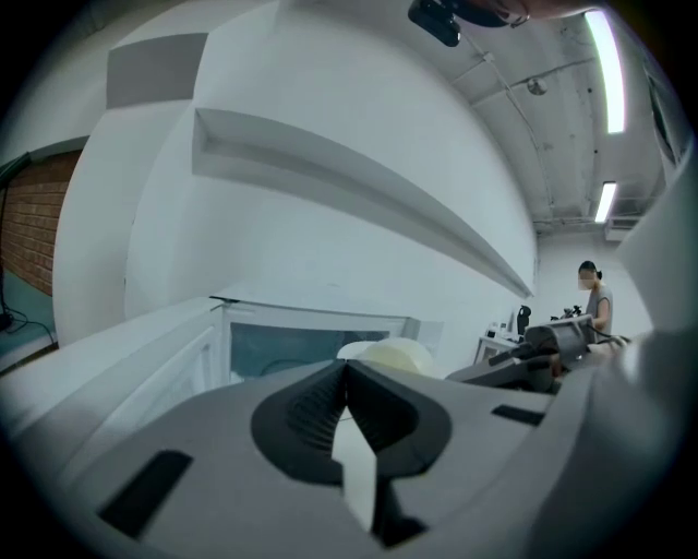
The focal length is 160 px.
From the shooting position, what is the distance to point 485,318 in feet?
4.205

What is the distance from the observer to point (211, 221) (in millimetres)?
408

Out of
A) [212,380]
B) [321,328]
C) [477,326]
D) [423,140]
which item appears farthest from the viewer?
[477,326]

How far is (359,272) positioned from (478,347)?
152.4cm

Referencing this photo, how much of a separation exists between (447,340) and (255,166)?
1368 millimetres

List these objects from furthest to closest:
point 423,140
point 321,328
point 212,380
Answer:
point 423,140 > point 321,328 > point 212,380

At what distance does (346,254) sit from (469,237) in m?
0.831

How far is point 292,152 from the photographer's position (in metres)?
0.472

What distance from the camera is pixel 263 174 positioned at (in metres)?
0.463

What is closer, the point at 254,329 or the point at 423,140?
the point at 254,329

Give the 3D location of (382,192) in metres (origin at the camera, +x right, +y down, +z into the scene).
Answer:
(0.146, -0.379, 0.659)

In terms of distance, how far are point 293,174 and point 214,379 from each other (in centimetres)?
61.0

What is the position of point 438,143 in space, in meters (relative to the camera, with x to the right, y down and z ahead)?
(0.452, -0.684, 0.623)

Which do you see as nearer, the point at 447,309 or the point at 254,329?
the point at 254,329

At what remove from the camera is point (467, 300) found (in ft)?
3.470

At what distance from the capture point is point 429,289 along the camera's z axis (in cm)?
83.7

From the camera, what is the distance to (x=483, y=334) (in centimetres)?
130.3

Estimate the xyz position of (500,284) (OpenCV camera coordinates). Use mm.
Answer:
(1640, 49, 1416)

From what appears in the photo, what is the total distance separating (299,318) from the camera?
0.226 meters

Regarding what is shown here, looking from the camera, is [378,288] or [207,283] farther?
[378,288]

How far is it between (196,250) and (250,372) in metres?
0.396

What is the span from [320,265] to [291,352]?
300mm

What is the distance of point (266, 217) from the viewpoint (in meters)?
0.484
